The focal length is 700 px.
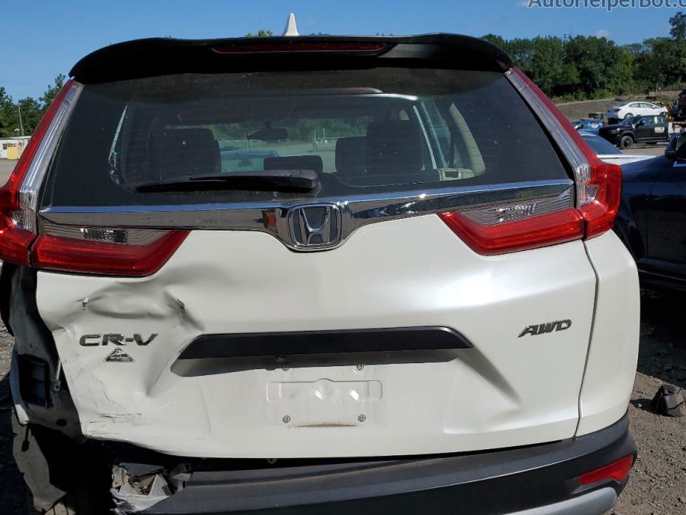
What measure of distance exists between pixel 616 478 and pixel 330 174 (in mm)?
1255

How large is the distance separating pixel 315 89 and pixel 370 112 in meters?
0.19

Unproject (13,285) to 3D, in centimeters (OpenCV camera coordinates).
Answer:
(-100, 9, 208)

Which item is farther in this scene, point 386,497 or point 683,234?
point 683,234

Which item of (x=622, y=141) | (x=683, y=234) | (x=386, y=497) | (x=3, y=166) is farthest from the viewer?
(x=3, y=166)

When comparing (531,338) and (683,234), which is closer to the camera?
(531,338)

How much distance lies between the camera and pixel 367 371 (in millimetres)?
1940

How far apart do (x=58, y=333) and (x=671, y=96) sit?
83635 millimetres

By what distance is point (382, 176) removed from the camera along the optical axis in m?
2.09

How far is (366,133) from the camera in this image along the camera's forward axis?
2221 millimetres

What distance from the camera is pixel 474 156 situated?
2.26 metres

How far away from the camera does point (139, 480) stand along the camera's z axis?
1951 millimetres

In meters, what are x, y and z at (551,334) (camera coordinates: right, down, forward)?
(0.58, 0.22, 2.01)

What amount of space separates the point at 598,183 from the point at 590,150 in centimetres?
12

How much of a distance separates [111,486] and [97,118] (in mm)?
1109

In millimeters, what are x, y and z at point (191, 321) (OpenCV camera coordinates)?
(-412, 173, 1875)

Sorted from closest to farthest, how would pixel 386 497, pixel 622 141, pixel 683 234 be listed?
pixel 386 497
pixel 683 234
pixel 622 141

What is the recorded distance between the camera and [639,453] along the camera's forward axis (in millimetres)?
3580

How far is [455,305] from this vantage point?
6.29 ft

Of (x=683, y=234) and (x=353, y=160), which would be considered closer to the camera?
(x=353, y=160)

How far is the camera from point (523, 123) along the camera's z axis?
225 centimetres

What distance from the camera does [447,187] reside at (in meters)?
2.02

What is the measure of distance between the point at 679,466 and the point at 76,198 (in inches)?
117
